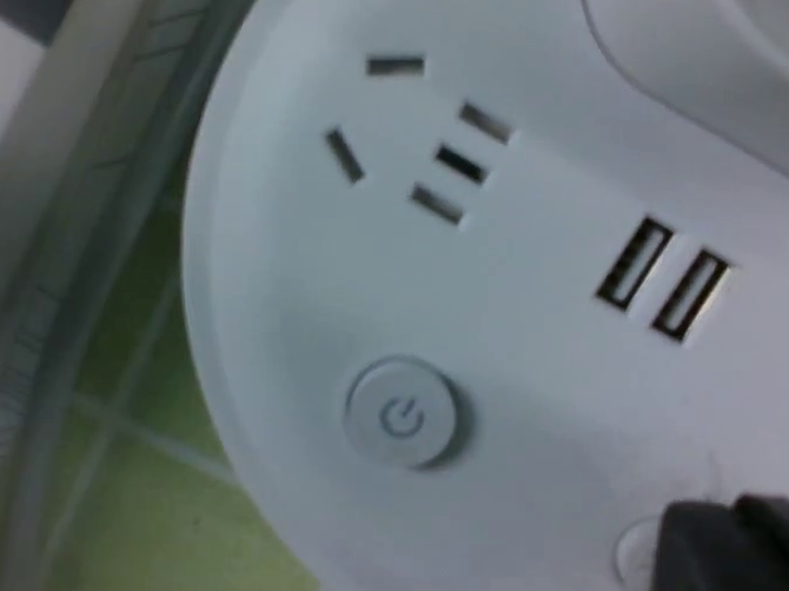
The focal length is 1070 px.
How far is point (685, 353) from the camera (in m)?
0.146
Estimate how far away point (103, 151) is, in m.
0.162
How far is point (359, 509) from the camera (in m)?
0.155
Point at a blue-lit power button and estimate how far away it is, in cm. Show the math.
Pixel: (398, 412)
Opposite edges: (348, 396), (456, 427)
Size in pixels = sqrt((456 - 348)^2 + (427 - 396)^2) = 112 px
Real size ≈ 1.6 cm
Depth = focal length * real size / size in pixels = 1070 * 1.6 / 112 = 15.3 cm
